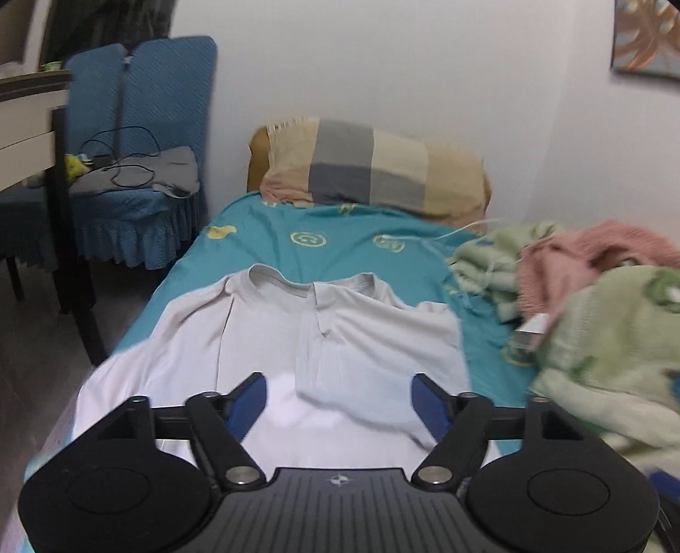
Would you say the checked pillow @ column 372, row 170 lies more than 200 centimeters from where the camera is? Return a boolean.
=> False
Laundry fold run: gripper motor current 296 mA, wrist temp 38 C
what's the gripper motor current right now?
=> The gripper motor current is 296 mA.
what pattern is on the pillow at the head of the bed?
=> It has large checks in grey, beige and cream tones.
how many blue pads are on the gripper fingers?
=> There are two blue pads.
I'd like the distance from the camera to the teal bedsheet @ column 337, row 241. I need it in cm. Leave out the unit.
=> 70.9
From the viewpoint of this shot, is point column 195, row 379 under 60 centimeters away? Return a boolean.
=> True
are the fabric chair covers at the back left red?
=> No, they're blue.
